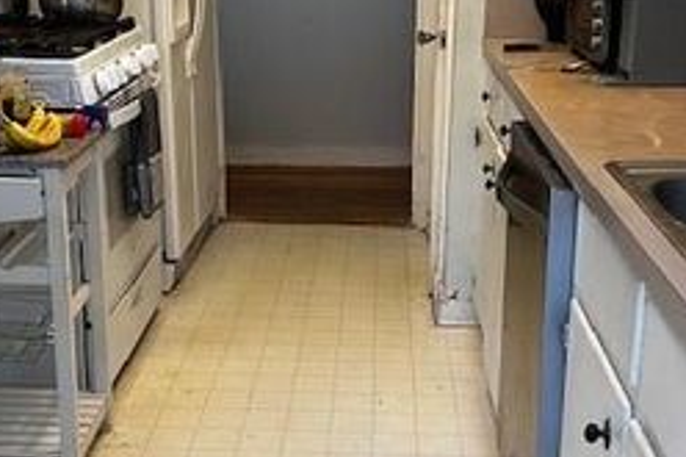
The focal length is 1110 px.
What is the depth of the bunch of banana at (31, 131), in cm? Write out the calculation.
Opposite edges: (0, 128), (64, 128)
Actual span ~ 13.5 cm
Apparent span = 64 - 0 = 64 px
Distance from the camera = focal length * actual span / apparent span = 1110 * 13.5 / 64 = 234.1 cm
